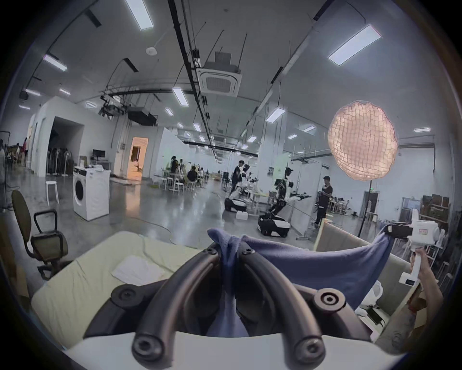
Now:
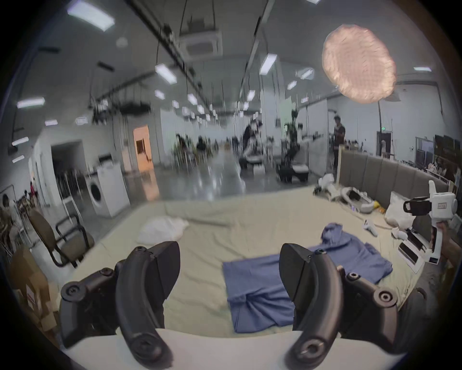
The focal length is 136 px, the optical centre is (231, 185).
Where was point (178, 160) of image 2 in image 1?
[166, 180]
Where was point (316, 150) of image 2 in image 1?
[301, 208]
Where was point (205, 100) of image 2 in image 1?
[208, 130]
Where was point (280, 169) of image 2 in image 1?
[262, 220]
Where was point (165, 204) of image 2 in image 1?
[144, 239]
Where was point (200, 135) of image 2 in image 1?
[194, 164]
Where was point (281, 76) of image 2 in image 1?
[284, 127]
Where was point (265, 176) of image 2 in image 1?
[246, 222]
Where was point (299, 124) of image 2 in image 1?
[290, 183]
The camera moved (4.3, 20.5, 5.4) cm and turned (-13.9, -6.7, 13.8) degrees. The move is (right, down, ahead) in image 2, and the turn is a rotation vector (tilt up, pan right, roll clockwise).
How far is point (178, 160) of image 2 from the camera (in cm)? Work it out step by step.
In image 1: (166, 180)
Lens distortion: small
Corrected for the turn = (166, 180) rotated by (13.9, 6.7, -13.8) degrees = (180, 161)
Parallax in x = 180 - 178 = 2 px, too small to triangulate
Estimated depth ≈ 612.1 cm
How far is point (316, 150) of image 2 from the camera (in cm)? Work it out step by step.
In image 1: (301, 208)
Lens distortion: too large to triangulate
Estimated depth ≈ 289.3 cm
